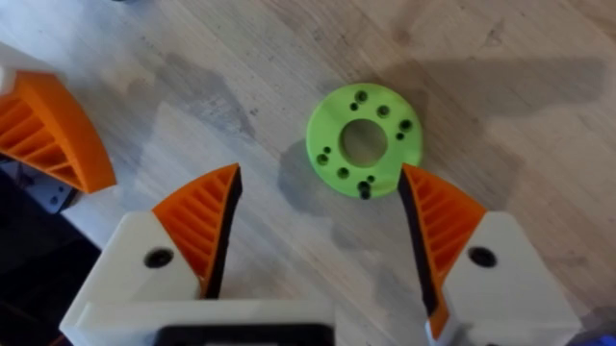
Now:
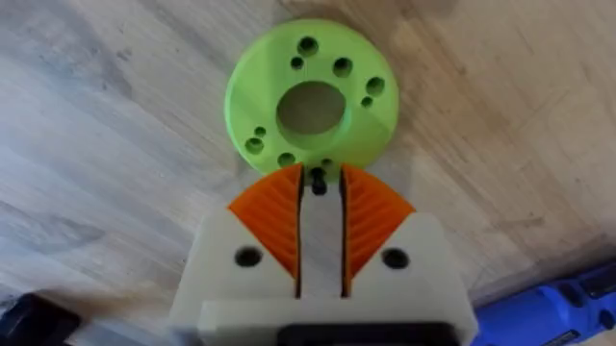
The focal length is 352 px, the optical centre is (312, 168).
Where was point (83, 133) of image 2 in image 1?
[224, 159]
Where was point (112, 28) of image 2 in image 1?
[250, 97]
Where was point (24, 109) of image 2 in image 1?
[197, 144]
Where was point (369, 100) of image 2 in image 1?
[401, 135]
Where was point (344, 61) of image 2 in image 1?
[384, 107]
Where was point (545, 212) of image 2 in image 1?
[585, 251]
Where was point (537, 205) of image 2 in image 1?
[574, 242]
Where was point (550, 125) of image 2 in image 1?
[565, 165]
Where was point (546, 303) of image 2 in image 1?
out of view
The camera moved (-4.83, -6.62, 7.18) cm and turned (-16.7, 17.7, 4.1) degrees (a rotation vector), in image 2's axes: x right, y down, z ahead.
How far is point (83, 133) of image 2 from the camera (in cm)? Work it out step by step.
Match in image 1: (224, 159)
Lens distortion: small
With the camera's turn undone = (224, 159) rotated by (16.7, -17.7, -4.1) degrees = (80, 55)
Parallax in y = 55 - 133 = -78 px
Pixels from centre = 55 - 168 = -113 px
Depth = (focal length · move down - pixels from centre · move ahead) / parallax = (352 · (-6.62) - (-113) · 7.18) / (-78) = (-2330.24 - (-811.34)) / (-78) = -1518.9 / (-78) = 19.5 cm
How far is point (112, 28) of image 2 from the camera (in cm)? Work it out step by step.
Match in image 1: (250, 97)
Lens distortion: small
With the camera's turn undone = (250, 97) rotated by (16.7, -17.7, -4.1) degrees = (100, -27)
Parallax in y = -27 - 28 = -55 px
Pixels from centre = -27 - 168 = -195 px
Depth = (focal length · move down - pixels from centre · move ahead) / parallax = (352 · (-6.62) - (-195) · 7.18) / (-55) = (-2330.24 - (-1400.1)) / (-55) = -930.14 / (-55) = 16.9 cm
